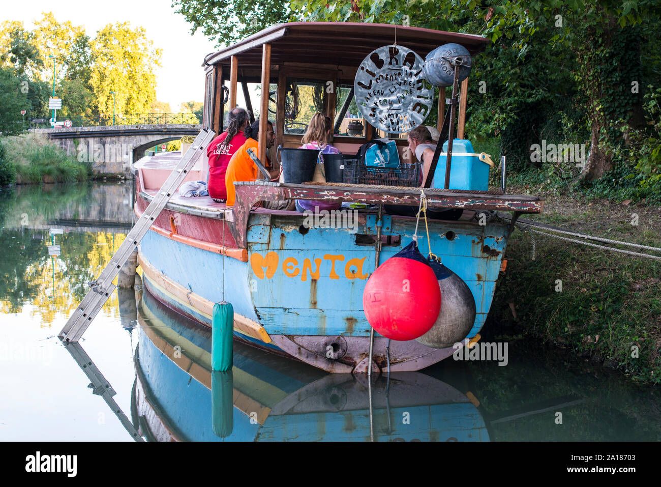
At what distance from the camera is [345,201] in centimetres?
511

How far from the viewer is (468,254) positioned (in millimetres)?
5723

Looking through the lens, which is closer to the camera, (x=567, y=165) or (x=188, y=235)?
(x=188, y=235)

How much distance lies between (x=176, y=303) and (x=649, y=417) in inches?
215

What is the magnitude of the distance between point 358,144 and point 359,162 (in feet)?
6.93

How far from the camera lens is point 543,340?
23.5 feet

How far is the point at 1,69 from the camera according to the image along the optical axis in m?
31.4

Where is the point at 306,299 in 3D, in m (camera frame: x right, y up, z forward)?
(-0.20, -0.49, 5.67)

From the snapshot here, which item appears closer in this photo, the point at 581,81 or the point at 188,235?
the point at 188,235

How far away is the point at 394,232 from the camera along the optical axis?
5.61m

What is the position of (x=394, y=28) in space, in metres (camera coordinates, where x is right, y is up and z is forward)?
(0.56, 1.88, 5.73)

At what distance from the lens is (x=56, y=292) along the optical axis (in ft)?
31.3

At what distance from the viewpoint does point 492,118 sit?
15125 mm

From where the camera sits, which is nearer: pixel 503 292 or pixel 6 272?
pixel 503 292

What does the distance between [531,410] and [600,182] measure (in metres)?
8.02

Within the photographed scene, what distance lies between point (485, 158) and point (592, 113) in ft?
28.7

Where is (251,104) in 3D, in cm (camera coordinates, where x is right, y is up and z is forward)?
(-93, 165, 777)

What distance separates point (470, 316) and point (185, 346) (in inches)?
144

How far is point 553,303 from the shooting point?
706 cm

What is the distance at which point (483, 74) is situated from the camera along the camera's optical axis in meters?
14.6

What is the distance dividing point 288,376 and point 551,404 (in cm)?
238
